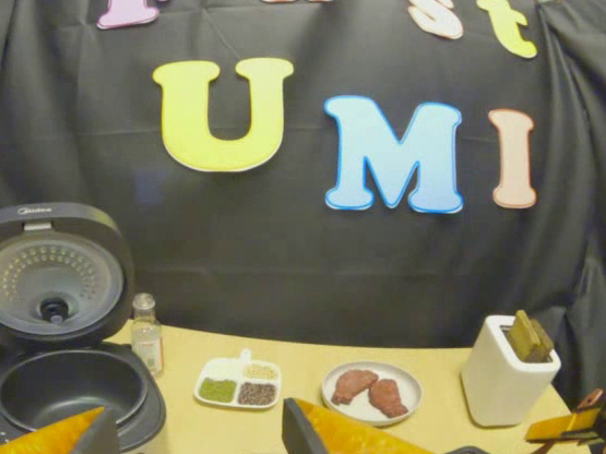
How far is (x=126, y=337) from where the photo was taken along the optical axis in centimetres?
77.9

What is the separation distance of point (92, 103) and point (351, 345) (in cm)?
104.3

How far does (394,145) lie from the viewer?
2.774ft

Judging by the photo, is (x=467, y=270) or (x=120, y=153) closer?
(x=120, y=153)

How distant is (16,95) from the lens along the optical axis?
2.294ft

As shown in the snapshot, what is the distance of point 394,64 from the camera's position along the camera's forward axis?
0.81 m

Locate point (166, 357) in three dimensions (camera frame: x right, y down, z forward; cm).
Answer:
(-30.1, 34.7, 70.8)

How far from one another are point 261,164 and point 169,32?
0.49 meters

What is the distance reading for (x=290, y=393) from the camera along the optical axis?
63.4 cm

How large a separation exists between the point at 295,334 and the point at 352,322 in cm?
15.8

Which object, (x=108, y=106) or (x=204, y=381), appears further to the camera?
(x=108, y=106)

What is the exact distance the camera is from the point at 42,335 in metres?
0.39

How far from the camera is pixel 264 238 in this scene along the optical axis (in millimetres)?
858

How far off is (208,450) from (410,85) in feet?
3.29

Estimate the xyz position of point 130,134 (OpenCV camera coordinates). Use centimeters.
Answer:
(-43.1, -28.0, 79.1)

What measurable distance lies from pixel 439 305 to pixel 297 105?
0.71m

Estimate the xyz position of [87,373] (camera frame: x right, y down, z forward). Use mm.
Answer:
(-323, 268, 425)

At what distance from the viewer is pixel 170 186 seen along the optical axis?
819 millimetres

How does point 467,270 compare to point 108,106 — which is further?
point 467,270

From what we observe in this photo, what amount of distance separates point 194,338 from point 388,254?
553 mm

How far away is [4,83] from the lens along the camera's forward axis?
687mm
